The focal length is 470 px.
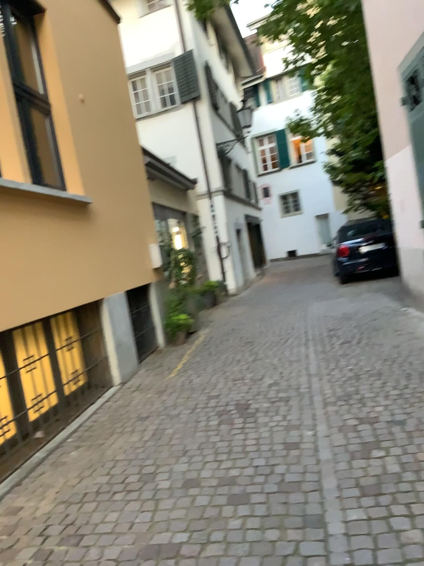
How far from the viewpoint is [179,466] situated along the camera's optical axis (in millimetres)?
3049

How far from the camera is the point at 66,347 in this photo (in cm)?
437

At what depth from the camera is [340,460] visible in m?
2.82

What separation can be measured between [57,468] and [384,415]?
2319 millimetres

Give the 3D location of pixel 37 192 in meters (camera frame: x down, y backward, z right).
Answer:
(-0.74, -4.16, -1.52)

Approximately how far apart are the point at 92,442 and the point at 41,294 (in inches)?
50.5

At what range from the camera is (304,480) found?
8.72ft

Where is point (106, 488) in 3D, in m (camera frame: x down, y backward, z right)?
(1.30, -2.90, -0.64)

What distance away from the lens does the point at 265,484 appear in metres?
2.68

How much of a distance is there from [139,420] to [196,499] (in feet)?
4.98

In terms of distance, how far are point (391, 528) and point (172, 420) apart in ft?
6.98

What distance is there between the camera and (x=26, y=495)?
9.72ft

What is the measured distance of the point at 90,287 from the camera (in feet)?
16.3

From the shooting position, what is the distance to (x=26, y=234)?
3.91 meters

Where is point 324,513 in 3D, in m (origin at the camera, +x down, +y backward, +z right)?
(1.16, -2.33, 0.56)

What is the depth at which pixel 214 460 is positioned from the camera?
307cm

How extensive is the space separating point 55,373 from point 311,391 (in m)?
2.26
